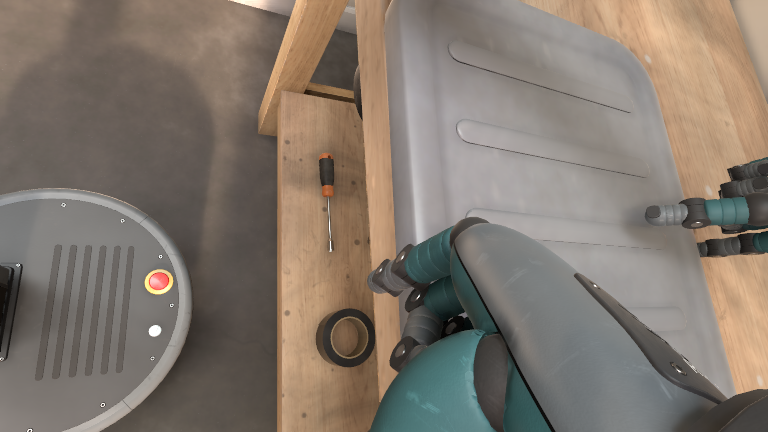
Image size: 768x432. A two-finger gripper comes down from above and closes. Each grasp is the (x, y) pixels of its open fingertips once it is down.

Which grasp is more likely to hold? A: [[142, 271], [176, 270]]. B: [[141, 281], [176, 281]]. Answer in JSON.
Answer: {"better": "B", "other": "slips"}

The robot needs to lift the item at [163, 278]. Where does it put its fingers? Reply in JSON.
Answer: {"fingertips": [[142, 286], [174, 276]]}

